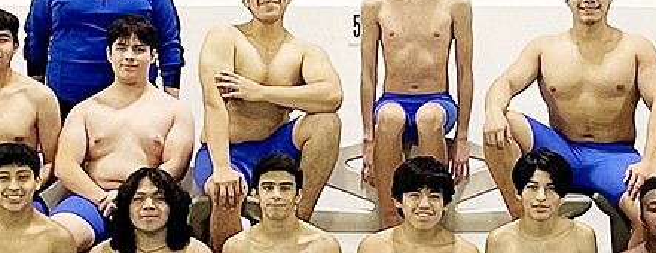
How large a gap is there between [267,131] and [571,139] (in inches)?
47.7

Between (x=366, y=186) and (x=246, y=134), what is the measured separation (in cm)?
59

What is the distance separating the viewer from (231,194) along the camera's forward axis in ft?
20.9

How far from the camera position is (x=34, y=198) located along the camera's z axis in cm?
656

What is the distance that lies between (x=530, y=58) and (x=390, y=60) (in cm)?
56

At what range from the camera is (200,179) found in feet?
21.7

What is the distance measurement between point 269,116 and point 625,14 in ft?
9.79

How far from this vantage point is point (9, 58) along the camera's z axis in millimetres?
6747

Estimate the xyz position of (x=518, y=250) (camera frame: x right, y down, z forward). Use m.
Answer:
(0.69, 0.45, 6.11)

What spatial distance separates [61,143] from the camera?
21.7ft

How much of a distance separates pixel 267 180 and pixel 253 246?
288 millimetres

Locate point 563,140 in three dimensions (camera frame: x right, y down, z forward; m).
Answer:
(0.93, 0.06, 6.63)

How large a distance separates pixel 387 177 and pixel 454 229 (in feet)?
1.11

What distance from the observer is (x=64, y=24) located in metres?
6.99

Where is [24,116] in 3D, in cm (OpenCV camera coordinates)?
(-118, -4, 665)

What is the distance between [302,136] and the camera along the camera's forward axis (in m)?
6.58

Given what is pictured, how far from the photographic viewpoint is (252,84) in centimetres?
659

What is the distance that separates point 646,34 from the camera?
353 inches
